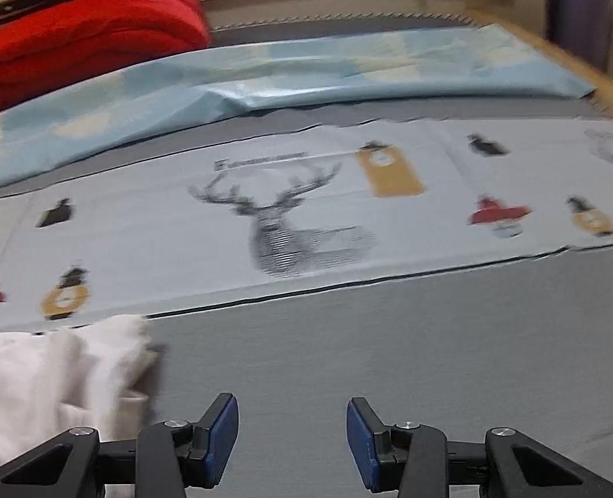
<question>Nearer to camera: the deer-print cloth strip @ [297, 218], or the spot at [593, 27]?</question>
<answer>The deer-print cloth strip @ [297, 218] is closer.</answer>
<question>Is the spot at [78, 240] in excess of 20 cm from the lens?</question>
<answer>Yes</answer>
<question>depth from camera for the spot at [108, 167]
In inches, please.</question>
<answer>The spot at [108, 167] sits about 23.5 in away.</answer>
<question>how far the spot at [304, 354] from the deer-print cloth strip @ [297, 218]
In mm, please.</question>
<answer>About 173 mm apart.</answer>
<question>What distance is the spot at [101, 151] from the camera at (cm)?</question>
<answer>Roughly 64.3 cm.</answer>
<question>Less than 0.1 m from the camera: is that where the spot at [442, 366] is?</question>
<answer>No</answer>
